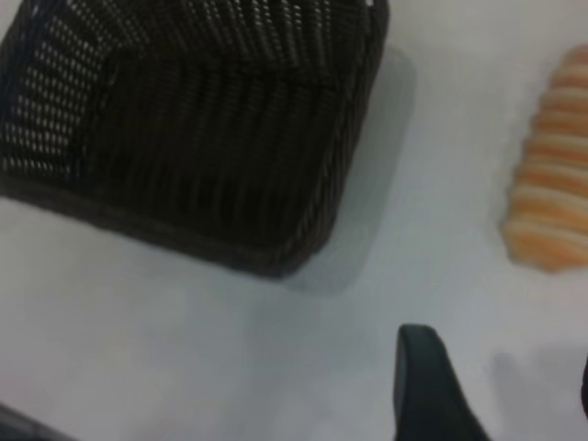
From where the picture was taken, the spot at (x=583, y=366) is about 345 mm away.
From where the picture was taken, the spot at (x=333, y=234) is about 423 mm away.
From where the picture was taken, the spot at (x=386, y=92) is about 442 mm away.
